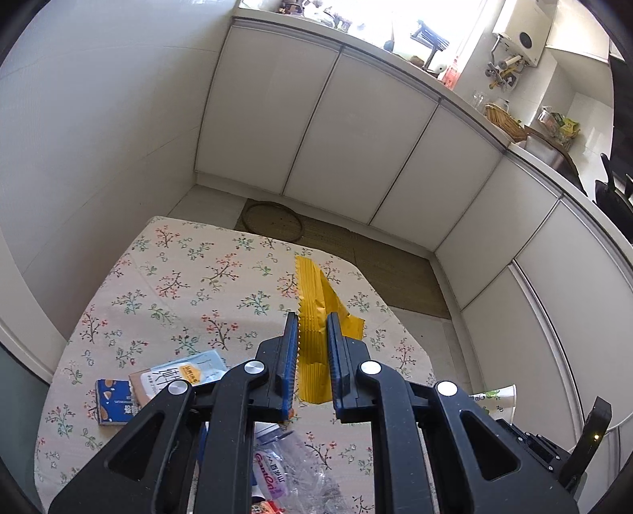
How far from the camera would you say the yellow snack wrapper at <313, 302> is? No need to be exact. The yellow snack wrapper at <313, 302> sits 12 cm from the camera.
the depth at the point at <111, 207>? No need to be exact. The distance from the camera to the point at <111, 207> is 42 cm.
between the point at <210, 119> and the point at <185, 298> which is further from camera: Comparing the point at <185, 298> and the point at <210, 119>, the more distant object is the point at <210, 119>.
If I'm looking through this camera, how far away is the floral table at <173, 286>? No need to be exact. The floral table at <173, 286> lies at roughly 34 cm from the camera.
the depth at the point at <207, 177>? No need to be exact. The point at <207, 177> sits 96 cm from the camera.
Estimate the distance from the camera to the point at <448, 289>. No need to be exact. The scene depth at the point at <448, 289> is 105 cm.
